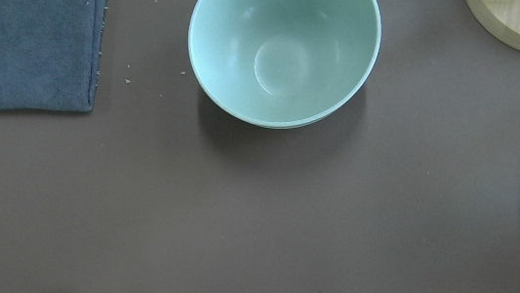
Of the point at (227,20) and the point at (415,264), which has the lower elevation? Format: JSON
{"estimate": "point at (415,264)"}
